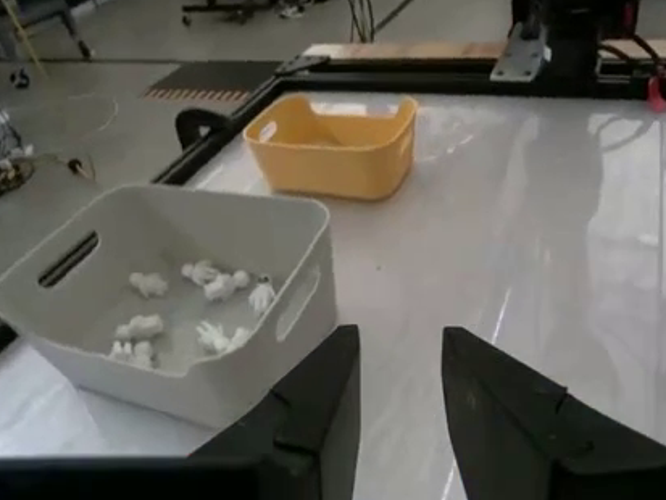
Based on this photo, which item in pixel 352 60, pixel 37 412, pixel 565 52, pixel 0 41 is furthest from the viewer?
pixel 0 41

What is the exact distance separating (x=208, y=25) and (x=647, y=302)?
436.6cm

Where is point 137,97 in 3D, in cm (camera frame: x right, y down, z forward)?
(-118.3, -92.5, 322.6)

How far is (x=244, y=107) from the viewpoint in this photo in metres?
0.654

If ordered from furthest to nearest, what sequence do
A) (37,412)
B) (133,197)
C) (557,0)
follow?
(557,0) > (133,197) > (37,412)

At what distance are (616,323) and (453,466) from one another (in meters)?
0.144

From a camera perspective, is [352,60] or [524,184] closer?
[524,184]

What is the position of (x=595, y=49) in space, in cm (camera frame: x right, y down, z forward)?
(27.8, -21.3, 54.2)

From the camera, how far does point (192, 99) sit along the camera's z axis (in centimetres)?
304.3

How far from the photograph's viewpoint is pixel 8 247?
2188mm

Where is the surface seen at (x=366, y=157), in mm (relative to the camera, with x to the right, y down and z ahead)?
(29, -78, 440)

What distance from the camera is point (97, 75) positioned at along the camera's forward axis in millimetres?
3715

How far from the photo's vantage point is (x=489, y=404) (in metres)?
0.077

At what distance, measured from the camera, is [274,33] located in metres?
3.707

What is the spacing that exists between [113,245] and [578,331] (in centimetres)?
34.3

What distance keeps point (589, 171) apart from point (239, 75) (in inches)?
119.18

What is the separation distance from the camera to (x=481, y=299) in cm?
36.3

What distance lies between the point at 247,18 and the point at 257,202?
418.2 cm

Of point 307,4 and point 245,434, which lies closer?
point 245,434

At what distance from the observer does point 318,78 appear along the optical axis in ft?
2.262

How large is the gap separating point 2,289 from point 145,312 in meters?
0.099

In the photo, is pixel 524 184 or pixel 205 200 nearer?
pixel 205 200

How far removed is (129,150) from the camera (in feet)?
8.821
